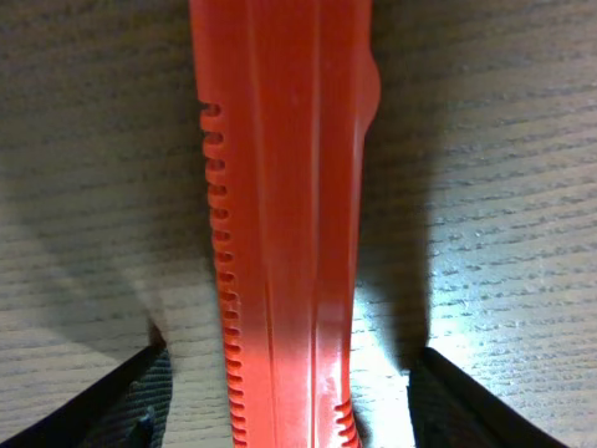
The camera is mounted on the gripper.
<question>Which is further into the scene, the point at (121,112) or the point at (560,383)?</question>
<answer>The point at (560,383)</answer>
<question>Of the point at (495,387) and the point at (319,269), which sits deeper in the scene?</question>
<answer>The point at (495,387)</answer>
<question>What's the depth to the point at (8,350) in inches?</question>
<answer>~3.5 inches</answer>
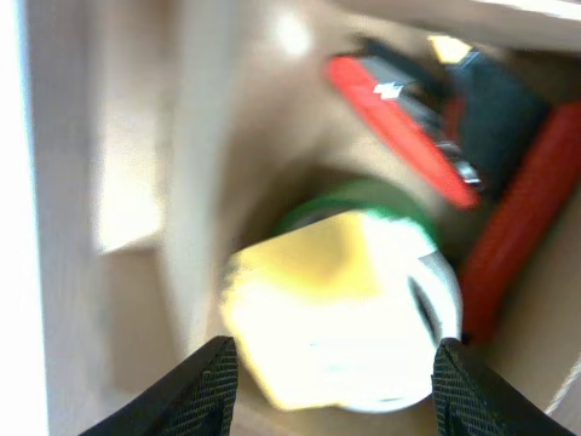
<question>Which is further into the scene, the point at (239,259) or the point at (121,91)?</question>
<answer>The point at (121,91)</answer>
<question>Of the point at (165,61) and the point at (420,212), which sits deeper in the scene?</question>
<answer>The point at (165,61)</answer>
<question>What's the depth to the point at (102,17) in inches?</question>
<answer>~11.0 inches</answer>
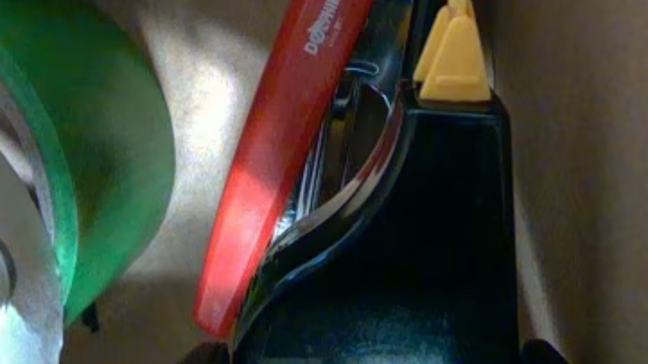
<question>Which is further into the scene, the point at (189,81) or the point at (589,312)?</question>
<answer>The point at (189,81)</answer>
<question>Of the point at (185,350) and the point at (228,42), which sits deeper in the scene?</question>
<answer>The point at (185,350)</answer>
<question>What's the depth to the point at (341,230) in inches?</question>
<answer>~3.1 inches</answer>
